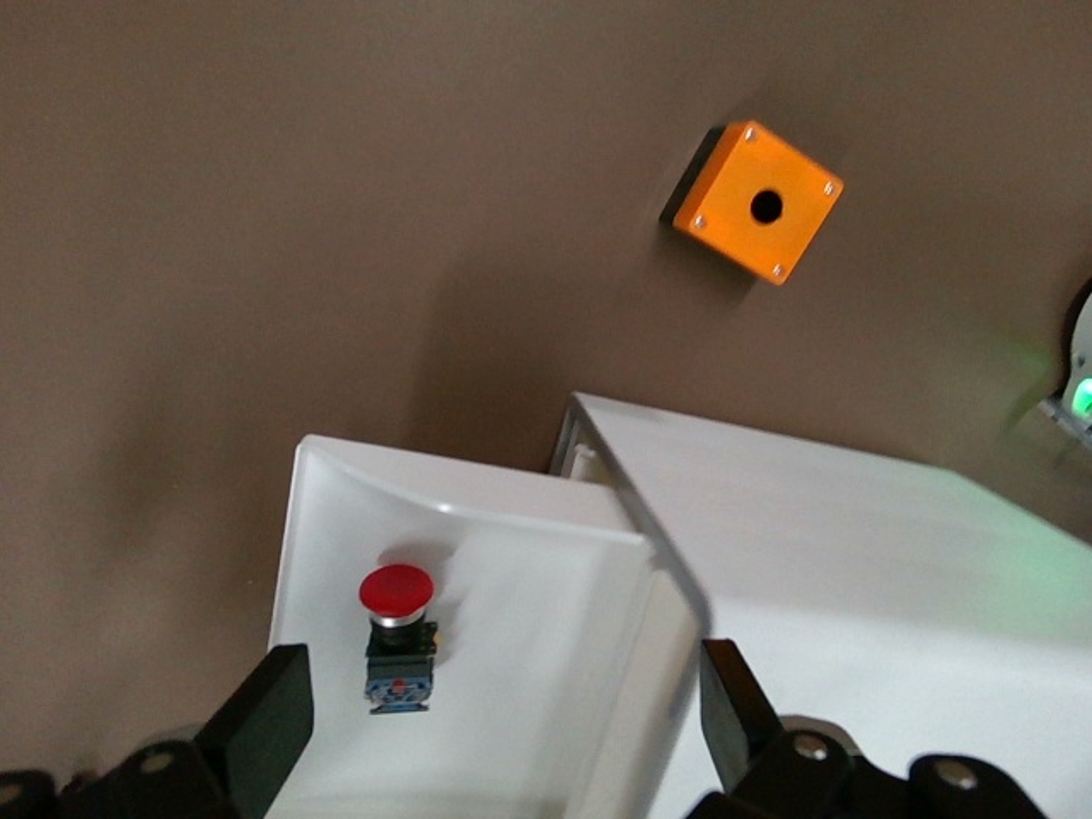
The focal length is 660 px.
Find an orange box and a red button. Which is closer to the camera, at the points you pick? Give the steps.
Orange box: at (760, 200), depth: about 42.4 cm
Red button: at (396, 589), depth: about 34.1 cm
Comparison: 34.1 < 42.4
Closer to the camera: red button
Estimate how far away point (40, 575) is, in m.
0.504
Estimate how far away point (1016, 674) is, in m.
0.271
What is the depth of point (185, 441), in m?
0.481
